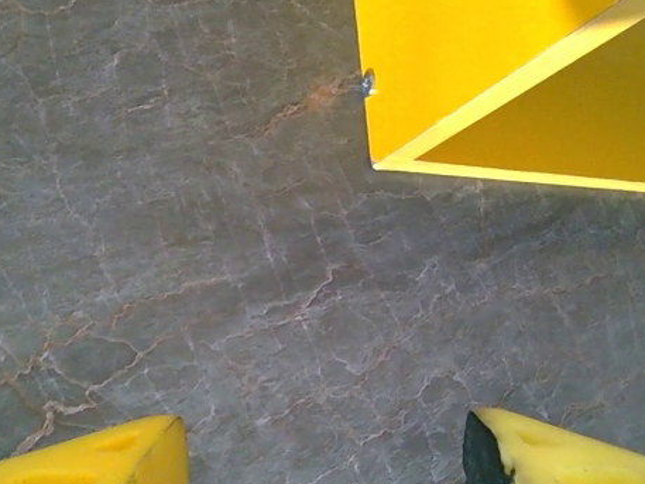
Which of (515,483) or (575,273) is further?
(575,273)

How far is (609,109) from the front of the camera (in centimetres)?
29.1

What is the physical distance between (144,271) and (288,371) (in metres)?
0.062

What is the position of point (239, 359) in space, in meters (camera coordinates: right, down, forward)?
(-0.029, 0.041, 0.194)

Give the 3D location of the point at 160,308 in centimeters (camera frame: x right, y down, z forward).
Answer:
(-5.4, 2.2, 18.6)

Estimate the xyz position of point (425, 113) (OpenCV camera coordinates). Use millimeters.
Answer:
(37, -47, 201)

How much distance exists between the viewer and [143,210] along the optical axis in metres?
0.190

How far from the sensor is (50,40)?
0.189 meters

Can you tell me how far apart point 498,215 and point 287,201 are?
0.106 m

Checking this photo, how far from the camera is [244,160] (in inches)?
8.28

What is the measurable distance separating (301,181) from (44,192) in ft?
0.300

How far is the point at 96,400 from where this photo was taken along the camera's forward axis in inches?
6.77

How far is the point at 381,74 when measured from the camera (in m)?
0.229

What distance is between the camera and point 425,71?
0.201m

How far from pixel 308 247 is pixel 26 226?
0.319 ft

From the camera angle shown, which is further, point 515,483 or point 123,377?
point 123,377

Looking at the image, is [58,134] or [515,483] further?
[58,134]

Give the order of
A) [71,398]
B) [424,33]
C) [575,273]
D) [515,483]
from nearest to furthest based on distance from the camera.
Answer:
[515,483], [71,398], [424,33], [575,273]

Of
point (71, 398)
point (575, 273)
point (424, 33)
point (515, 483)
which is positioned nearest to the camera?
point (515, 483)

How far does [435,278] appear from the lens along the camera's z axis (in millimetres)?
236

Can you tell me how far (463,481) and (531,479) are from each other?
169 millimetres

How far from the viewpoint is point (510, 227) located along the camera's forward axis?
0.852 ft

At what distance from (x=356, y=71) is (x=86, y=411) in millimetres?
170
